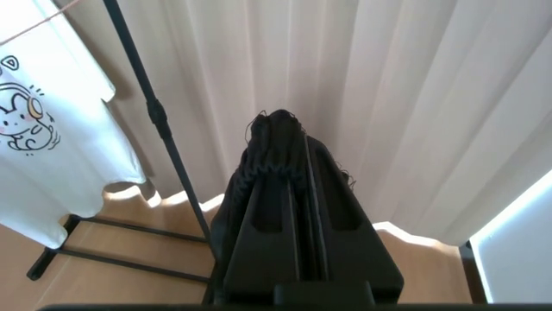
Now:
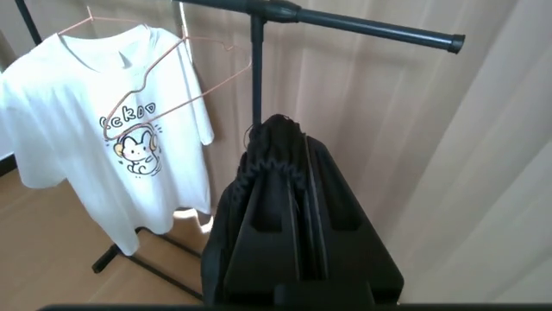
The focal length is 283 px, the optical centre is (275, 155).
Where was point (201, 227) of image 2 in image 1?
[147, 202]
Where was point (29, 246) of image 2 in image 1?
out of view
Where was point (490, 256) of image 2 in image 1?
[426, 146]
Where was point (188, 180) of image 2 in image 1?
[105, 149]
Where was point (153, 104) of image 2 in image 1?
[12, 58]
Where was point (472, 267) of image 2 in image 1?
[413, 162]
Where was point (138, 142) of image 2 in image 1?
[9, 109]
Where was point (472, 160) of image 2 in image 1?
[387, 42]
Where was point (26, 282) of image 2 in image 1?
out of view
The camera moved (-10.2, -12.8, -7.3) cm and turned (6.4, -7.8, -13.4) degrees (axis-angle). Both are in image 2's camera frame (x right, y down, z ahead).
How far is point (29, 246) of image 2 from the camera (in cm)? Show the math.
In image 1: out of view, so can't triangulate
Estimated depth ≈ 136.8 cm
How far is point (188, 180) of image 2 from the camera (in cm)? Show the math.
In image 1: (105, 149)
Lens distortion: small
Without the rotation = (105, 149) rotated by (-6.4, 7.8, 13.4) degrees = (156, 147)
Shift in y = 147 - 180 = -33 px
Pixels from centre = 147 - 155 = -8 px
Depth = (focal length · move down - pixels from centre · move ahead) / shift = (283 · (-12.8) - (-8) · (-7.3)) / (-33) = (-3622.4 - 58.4) / (-33) = -3680.8 / (-33) = 111.5 cm
